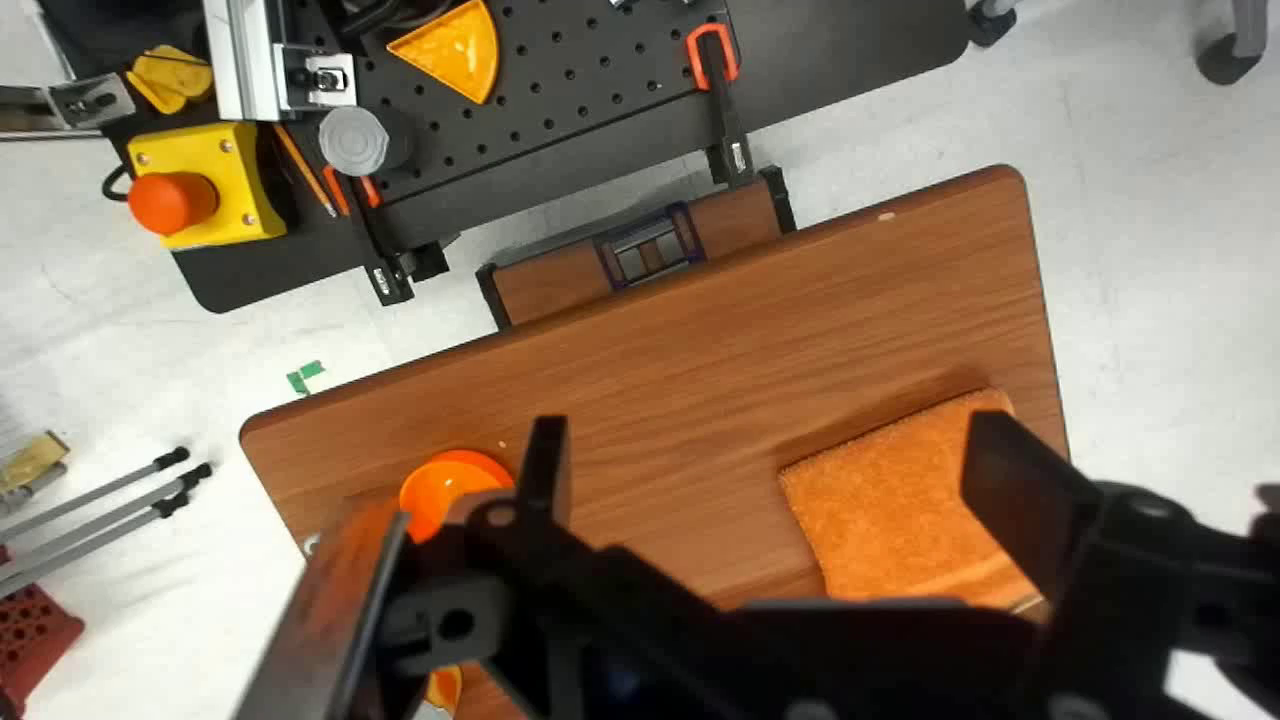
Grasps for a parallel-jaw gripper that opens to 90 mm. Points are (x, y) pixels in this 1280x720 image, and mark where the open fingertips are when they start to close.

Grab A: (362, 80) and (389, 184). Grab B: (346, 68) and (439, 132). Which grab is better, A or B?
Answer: A

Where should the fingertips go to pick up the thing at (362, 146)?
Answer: [[366, 87], [379, 181]]

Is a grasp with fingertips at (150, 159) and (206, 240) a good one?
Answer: Yes

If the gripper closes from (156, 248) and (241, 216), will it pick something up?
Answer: No

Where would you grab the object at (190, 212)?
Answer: [[159, 155], [199, 242]]

